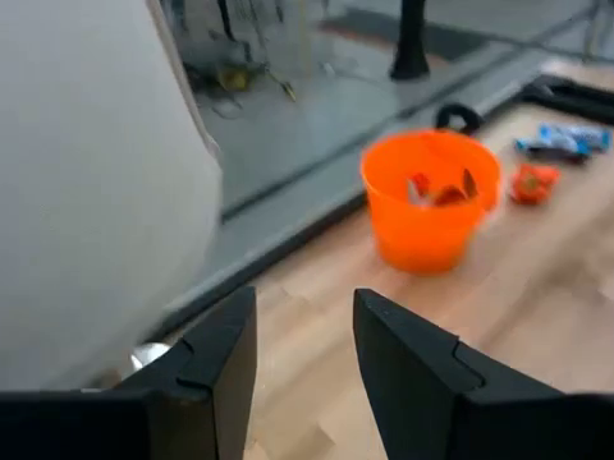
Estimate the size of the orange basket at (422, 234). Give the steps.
Real size ≈ 17.2 cm
Opposite edges: (430, 130), (430, 272)
Size in the image = 272 - 130 = 142 px
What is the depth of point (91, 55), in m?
0.153
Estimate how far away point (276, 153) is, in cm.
229.9
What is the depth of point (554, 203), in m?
0.536
